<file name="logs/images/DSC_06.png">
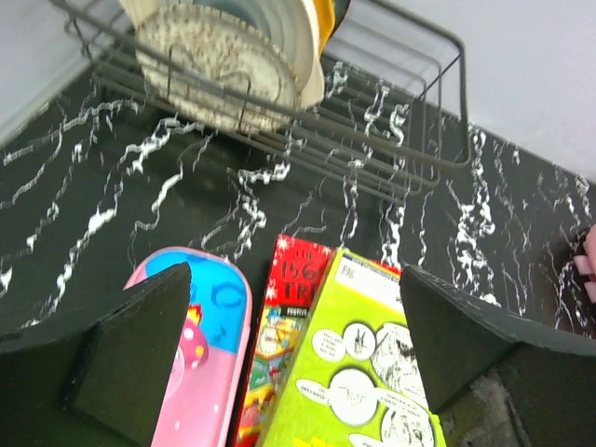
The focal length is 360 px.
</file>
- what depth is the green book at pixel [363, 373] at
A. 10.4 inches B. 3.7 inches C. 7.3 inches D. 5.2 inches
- A
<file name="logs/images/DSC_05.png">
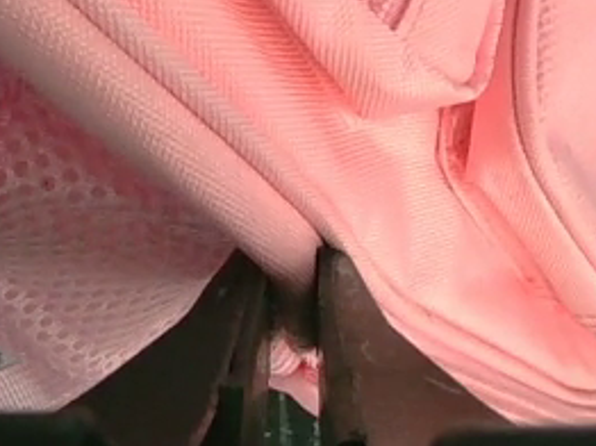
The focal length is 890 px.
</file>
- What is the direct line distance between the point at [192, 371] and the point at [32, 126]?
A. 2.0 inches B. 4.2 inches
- A
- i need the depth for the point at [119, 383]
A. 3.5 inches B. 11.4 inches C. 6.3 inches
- A
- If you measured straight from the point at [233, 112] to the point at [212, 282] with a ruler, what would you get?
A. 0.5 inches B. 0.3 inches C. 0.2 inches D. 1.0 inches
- D
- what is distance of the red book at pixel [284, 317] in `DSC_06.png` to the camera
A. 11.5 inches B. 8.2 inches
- A
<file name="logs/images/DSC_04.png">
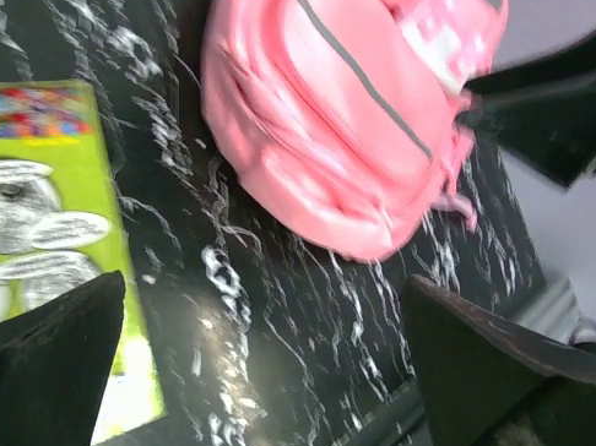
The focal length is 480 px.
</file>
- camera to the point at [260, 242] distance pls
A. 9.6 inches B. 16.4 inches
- B
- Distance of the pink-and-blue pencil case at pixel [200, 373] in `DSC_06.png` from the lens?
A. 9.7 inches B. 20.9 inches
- A
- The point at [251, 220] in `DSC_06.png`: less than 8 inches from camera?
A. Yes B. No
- B
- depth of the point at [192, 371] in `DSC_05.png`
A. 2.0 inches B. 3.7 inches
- B
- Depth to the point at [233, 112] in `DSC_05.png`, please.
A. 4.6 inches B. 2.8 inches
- A
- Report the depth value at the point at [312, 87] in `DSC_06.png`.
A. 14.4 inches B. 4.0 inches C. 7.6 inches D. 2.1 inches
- A
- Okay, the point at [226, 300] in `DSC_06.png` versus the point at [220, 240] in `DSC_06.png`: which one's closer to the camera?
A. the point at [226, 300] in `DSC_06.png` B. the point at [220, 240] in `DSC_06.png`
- A
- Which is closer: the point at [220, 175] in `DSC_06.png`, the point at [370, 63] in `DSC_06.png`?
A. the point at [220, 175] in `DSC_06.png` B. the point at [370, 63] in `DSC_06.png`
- A
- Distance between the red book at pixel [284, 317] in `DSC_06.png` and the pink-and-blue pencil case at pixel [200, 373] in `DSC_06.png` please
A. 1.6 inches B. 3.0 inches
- B
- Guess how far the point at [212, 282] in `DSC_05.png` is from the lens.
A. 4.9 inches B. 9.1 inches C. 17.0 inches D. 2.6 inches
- A
